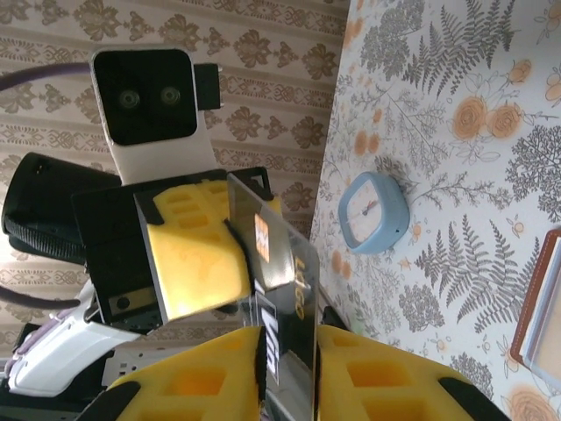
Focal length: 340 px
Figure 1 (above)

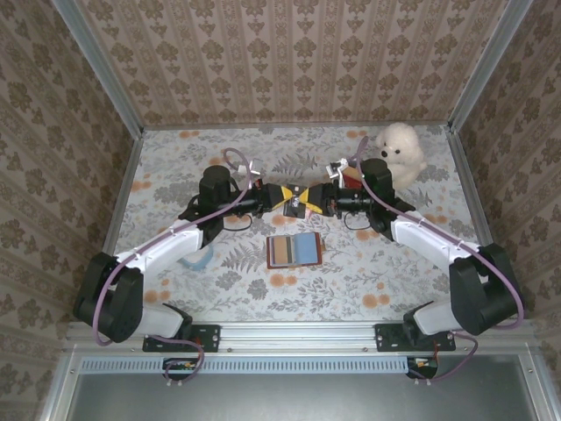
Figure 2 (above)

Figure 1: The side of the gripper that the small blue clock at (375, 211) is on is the right.
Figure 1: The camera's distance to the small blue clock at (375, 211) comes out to 41.7 centimetres.
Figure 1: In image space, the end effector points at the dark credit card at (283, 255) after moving up.
